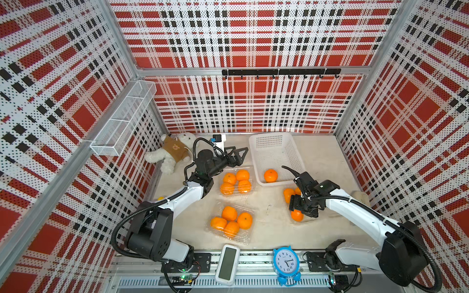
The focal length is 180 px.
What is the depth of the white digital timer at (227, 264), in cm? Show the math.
Real span ≈ 7.6 cm
Endpoints: (218, 263), (236, 266)
Span in the image = √((236 − 218)² + (266 − 263)²) = 18 px
Distance from the camera = focal length × real span ÷ span in the image = 180 × 7.6 ÷ 18 = 76.0 cm
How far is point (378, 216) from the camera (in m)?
0.463
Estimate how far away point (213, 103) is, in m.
1.101
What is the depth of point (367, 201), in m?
0.890
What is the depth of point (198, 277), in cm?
71.7
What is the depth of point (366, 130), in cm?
98.6
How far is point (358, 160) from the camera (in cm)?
105.2
